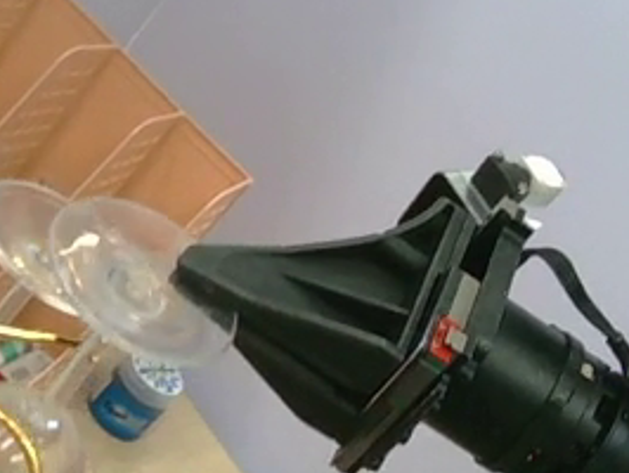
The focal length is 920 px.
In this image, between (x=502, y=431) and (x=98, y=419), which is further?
(x=98, y=419)

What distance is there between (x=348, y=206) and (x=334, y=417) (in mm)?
676

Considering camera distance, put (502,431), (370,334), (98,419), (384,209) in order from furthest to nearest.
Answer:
1. (384,209)
2. (98,419)
3. (502,431)
4. (370,334)

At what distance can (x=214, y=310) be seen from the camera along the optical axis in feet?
1.01

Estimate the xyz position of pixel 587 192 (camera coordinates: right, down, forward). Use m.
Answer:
(0.254, -0.039, 0.887)

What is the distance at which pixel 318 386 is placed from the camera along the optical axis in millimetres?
313

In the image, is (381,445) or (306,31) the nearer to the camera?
(381,445)

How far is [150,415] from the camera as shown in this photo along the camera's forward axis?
33.48 inches

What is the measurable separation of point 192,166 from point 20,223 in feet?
1.53

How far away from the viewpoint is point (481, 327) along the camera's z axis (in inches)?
12.21

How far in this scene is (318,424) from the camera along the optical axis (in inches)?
12.65

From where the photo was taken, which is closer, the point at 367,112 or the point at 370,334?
the point at 370,334

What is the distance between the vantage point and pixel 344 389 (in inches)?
12.24

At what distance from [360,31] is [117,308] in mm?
743

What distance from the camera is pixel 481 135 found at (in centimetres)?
93.0

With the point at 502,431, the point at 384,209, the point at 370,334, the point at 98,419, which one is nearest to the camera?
the point at 370,334

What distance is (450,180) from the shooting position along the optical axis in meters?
0.41

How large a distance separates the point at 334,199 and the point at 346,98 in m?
0.11

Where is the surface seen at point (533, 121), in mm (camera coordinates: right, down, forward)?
(207, -107, 909)

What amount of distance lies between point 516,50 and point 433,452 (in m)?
0.40

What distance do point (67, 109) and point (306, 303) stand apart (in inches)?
21.61

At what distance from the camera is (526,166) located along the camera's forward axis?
41.7 centimetres

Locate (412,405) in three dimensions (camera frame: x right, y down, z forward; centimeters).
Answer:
(3.2, 5.7, 30.5)
